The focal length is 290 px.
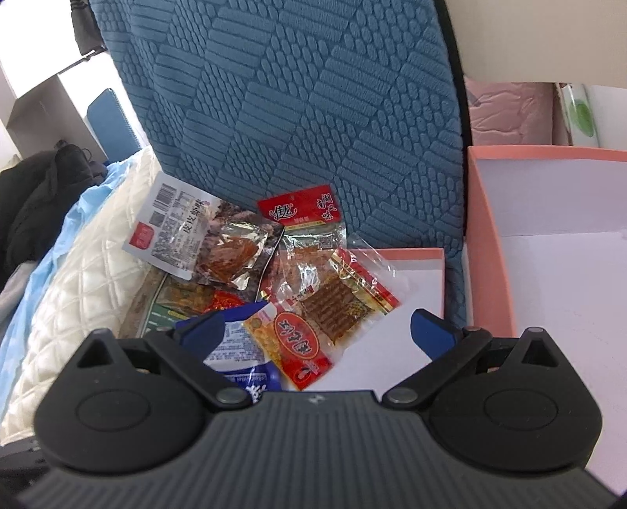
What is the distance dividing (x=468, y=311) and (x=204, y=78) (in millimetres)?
355

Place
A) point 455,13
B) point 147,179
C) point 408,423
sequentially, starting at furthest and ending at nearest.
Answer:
point 147,179 > point 455,13 > point 408,423

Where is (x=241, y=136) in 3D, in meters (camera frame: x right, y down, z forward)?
(-0.086, -0.118, 0.289)

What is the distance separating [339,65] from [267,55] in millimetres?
67

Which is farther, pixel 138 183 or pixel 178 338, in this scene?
pixel 138 183

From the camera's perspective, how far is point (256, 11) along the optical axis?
0.622 ft

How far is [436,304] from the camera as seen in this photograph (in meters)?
0.273

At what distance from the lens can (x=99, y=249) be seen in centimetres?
31.8

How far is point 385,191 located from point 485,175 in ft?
0.336

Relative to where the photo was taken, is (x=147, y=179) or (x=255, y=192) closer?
(x=255, y=192)

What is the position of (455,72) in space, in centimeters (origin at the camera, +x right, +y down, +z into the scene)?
(11.9, -15.3, 20.4)

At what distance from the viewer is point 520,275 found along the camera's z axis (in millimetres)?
239

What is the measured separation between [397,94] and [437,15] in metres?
0.085

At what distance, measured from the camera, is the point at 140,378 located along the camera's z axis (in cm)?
5.6

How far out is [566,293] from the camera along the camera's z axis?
0.672ft

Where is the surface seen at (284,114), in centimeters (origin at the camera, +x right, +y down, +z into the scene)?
(-3.5, -12.6, 25.9)

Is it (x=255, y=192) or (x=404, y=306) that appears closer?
(x=404, y=306)

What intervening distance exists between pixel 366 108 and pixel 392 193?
0.092m

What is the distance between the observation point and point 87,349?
2.54 inches

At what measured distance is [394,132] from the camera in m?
0.243

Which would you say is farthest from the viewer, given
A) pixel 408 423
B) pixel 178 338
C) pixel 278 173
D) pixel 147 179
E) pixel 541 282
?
pixel 147 179

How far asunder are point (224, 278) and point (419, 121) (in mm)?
294

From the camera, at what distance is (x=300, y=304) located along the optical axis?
31.8 cm
